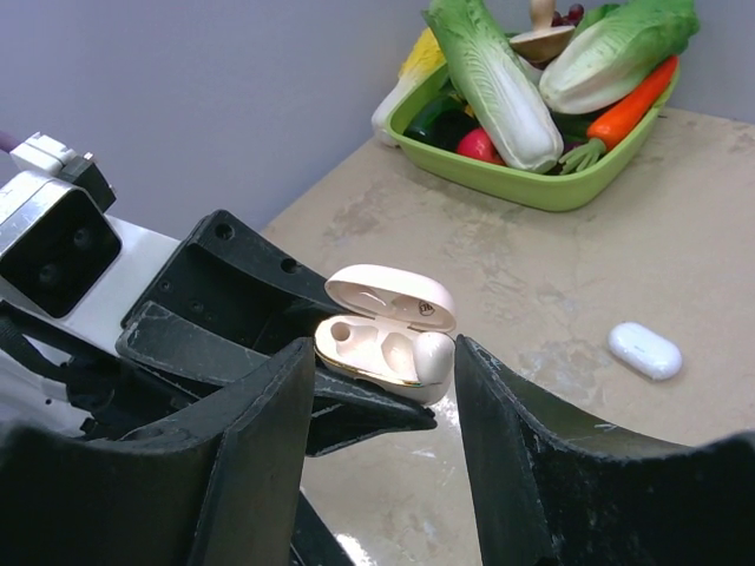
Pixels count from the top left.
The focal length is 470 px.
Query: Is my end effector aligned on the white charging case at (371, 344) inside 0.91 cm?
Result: No.
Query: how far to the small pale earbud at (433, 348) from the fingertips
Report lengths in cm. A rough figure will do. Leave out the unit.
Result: 2
